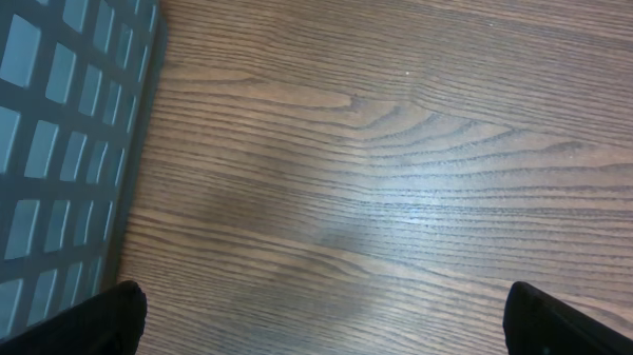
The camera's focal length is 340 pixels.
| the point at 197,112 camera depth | 28.5 centimeters |
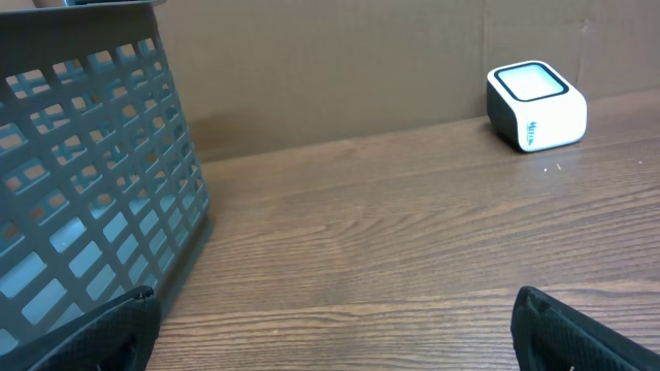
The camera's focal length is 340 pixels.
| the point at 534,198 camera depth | 37.1 centimeters |
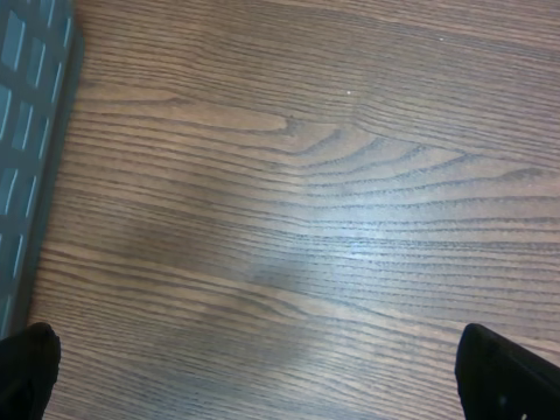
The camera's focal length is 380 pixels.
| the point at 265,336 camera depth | 26.6 centimeters |
